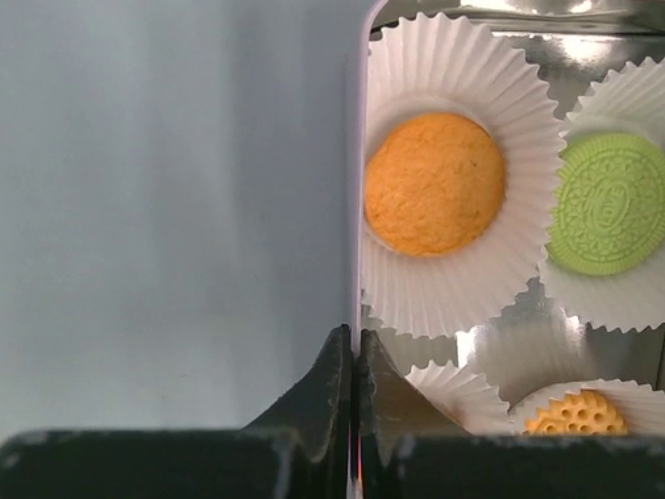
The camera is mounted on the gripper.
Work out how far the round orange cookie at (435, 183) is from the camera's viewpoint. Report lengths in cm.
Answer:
The estimated depth of the round orange cookie at (435, 183) from the camera is 14.9 centimeters.
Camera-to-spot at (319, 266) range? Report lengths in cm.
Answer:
The z-distance from the camera to the spot at (319, 266) is 17.2 centimeters.
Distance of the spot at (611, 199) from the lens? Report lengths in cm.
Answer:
By my estimate, the spot at (611, 199) is 15.5 centimeters from the camera.
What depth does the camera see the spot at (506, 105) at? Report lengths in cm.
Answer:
The scene depth at the spot at (506, 105) is 14.6 centimeters.
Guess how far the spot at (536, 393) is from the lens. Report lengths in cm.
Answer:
From the lens, the spot at (536, 393) is about 17.3 centimeters away.
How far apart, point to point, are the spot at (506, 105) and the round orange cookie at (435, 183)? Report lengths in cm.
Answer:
The distance separating the spot at (506, 105) and the round orange cookie at (435, 183) is roughly 3.0 centimeters.
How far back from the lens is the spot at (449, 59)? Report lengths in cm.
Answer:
The estimated depth of the spot at (449, 59) from the camera is 14.2 centimeters.
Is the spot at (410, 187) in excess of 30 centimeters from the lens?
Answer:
no
